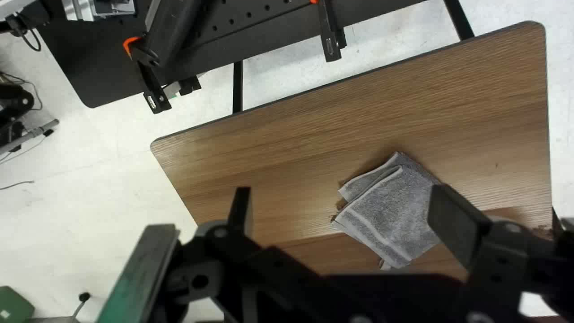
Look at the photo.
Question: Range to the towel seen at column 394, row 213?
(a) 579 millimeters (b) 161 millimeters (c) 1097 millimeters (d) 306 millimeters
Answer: (a)

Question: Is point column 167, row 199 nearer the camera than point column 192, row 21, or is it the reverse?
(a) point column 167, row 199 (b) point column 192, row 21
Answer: (b)

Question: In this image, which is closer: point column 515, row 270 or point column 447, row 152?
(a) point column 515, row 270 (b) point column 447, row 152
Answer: (a)

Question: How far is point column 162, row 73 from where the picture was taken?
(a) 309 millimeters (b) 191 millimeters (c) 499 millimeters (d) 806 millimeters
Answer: (c)

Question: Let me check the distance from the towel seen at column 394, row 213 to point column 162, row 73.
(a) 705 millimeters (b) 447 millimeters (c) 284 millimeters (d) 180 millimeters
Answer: (b)

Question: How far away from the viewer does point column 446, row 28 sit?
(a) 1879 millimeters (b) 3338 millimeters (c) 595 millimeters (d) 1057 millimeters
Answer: (d)

